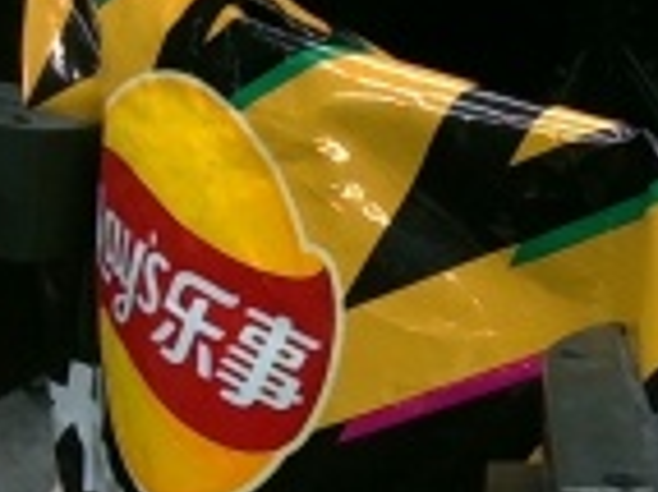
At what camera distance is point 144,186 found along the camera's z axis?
0.538 feet

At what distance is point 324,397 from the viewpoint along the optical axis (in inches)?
5.86

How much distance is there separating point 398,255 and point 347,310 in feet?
0.038

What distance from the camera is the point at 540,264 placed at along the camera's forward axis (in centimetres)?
13.0

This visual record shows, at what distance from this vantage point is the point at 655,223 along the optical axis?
0.381ft

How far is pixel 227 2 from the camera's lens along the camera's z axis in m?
0.166

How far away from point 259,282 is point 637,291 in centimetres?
5.6

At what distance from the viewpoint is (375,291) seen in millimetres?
142

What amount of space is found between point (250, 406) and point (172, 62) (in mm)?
55

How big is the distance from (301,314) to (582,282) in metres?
0.042

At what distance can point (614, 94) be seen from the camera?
1.524 metres

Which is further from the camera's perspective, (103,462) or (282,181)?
(103,462)

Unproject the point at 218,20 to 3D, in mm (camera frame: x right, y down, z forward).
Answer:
(-16, -34, 164)

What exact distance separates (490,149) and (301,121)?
0.029 metres

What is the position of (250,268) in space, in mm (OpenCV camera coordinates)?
(-11, 4, 151)

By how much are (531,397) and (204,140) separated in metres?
0.062

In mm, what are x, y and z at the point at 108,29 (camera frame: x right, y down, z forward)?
(-34, -34, 177)

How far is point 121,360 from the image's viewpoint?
173 mm

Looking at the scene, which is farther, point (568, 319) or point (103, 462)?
point (103, 462)

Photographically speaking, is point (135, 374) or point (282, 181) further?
point (135, 374)

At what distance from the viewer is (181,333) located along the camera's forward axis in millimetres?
162
